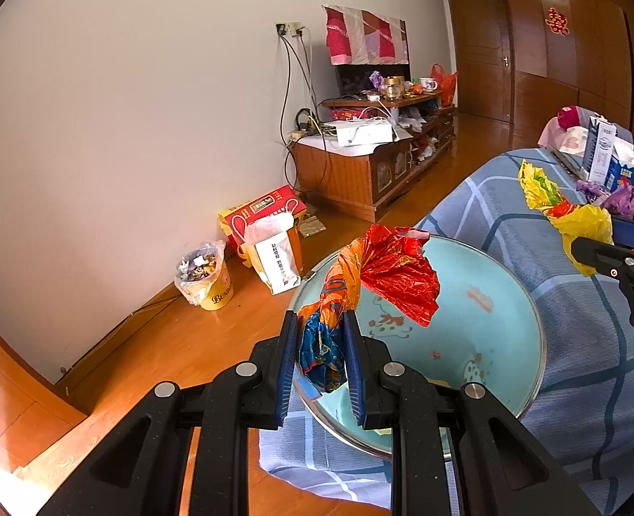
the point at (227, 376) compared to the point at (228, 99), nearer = point at (227, 376)
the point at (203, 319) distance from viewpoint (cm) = 103
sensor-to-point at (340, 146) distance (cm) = 109
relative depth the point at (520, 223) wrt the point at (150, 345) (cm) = -70
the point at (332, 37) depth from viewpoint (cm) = 103
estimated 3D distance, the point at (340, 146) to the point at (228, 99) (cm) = 56
